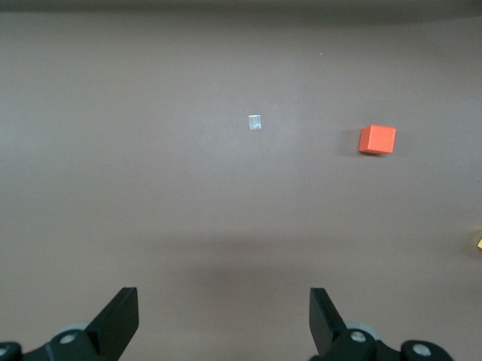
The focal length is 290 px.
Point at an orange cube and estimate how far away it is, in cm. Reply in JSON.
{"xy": [377, 140], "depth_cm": 55.5}
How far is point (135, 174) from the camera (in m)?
0.616
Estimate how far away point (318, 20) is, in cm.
59.4
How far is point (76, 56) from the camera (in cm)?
60.5
